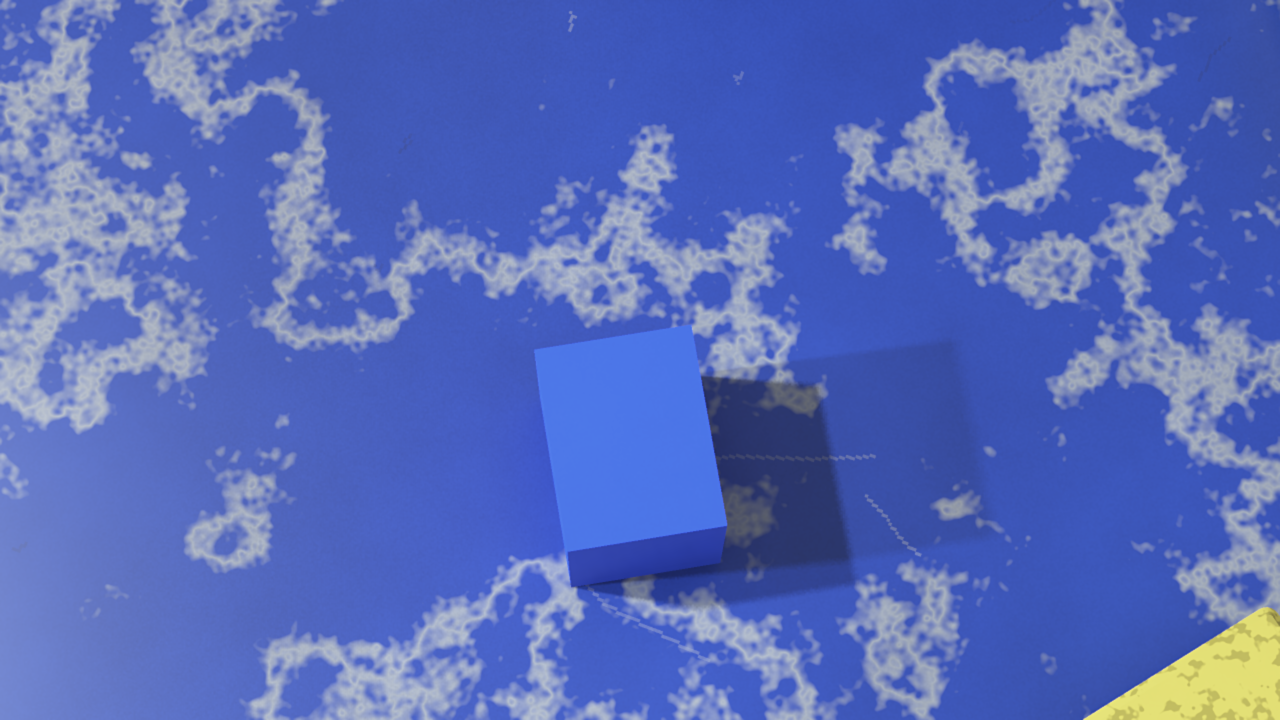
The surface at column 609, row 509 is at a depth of 0.582 m.
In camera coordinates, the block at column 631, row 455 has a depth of 0.585 m.
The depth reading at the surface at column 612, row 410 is 0.588 m.
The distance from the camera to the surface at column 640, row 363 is 0.590 m.
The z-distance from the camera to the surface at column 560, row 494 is 0.583 m.
